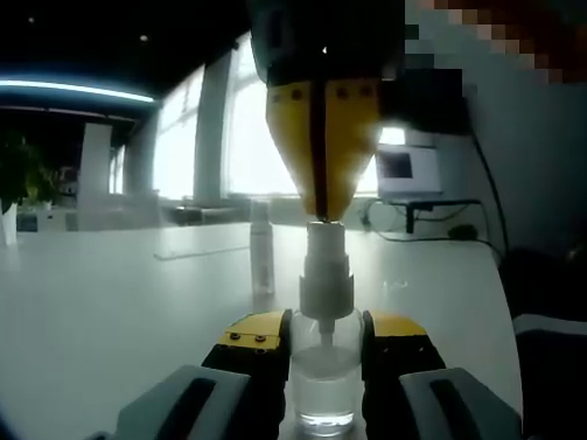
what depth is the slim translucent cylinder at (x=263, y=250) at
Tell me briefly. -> The distance from the camera to the slim translucent cylinder at (x=263, y=250) is 302 millimetres.
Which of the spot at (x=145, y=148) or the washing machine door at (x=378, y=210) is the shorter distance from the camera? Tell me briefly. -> I can't see the washing machine door here.
